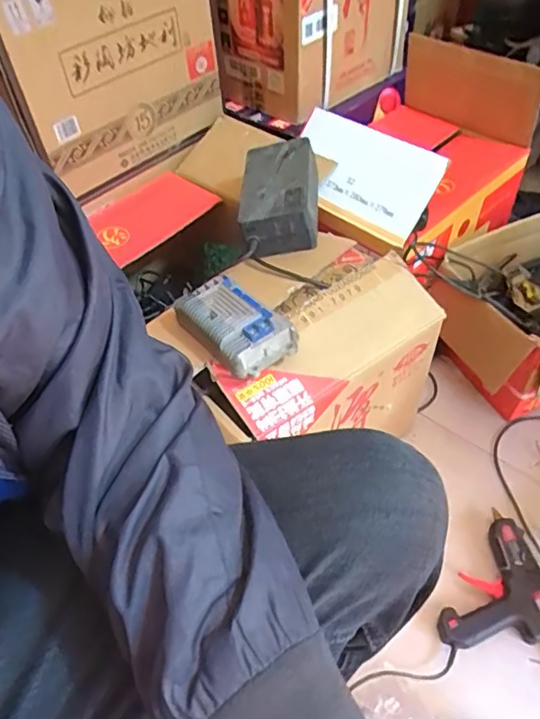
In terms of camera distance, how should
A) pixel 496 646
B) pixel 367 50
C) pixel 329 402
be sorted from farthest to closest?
pixel 367 50
pixel 496 646
pixel 329 402

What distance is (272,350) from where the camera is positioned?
643mm

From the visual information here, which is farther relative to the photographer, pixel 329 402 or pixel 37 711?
pixel 329 402

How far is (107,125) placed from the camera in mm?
856

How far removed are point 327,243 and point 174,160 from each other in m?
0.346

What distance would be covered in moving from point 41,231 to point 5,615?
0.757ft

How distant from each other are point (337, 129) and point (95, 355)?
29.91 inches

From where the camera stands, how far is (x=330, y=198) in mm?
909

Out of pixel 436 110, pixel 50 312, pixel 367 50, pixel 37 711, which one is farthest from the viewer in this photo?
pixel 436 110

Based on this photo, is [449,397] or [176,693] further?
[449,397]

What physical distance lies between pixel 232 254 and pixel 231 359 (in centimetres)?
38.6

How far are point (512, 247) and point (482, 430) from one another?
1.123ft

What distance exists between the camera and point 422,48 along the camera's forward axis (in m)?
0.993

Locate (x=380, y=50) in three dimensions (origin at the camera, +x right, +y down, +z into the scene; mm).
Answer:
(200, -557, 1004)

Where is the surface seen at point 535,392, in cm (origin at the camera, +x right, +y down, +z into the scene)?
(42.6, 5.2, 89.2)

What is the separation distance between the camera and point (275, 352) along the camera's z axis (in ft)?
2.123

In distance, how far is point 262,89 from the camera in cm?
97.6

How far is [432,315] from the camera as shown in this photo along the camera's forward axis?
28.32 inches

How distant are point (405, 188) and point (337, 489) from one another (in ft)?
2.143

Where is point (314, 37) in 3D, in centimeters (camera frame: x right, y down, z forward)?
(7.1, -51.0, 88.1)

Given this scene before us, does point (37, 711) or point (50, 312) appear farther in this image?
point (37, 711)

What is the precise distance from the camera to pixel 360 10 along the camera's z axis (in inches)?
36.05

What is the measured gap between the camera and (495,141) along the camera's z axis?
984 mm
